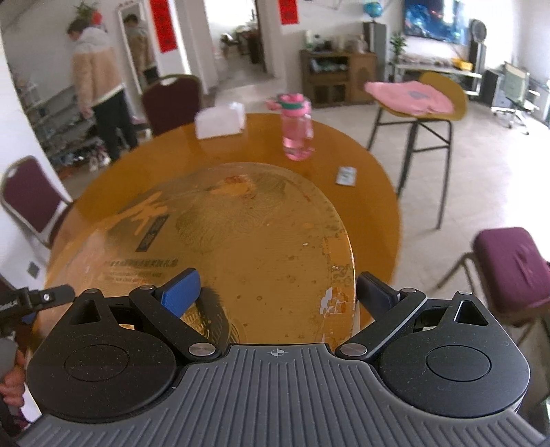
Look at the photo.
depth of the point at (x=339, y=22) ~2233 millimeters
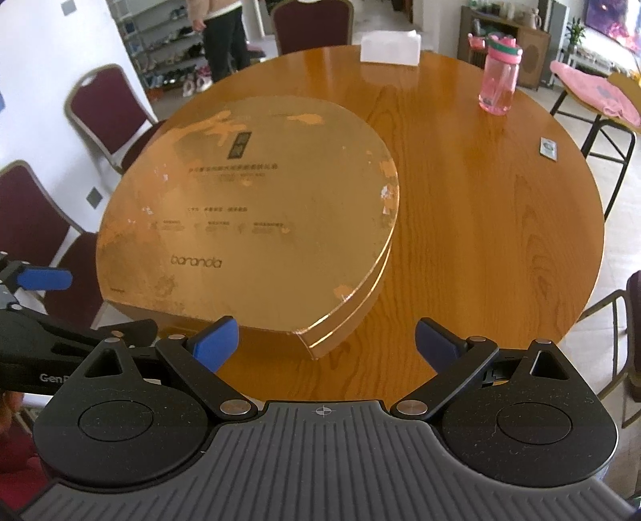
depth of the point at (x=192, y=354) ~86 millimeters
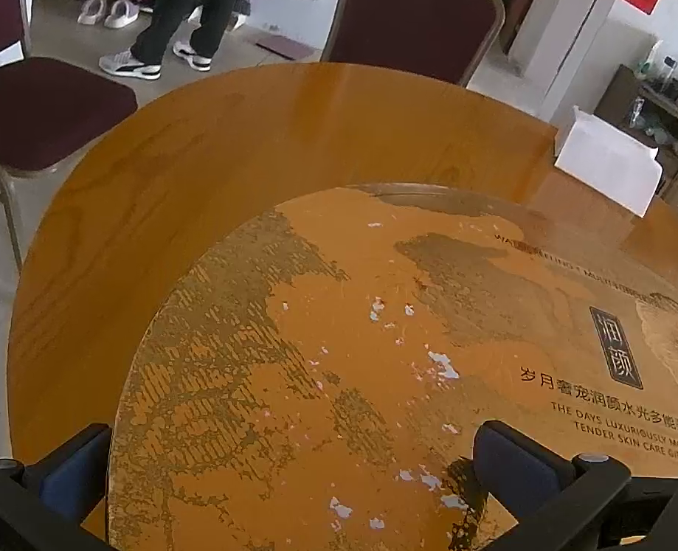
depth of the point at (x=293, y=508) ~117 millimeters
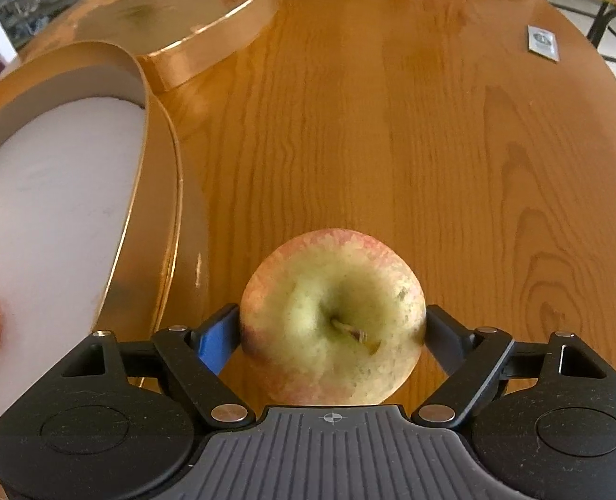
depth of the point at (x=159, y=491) ~41 millimeters
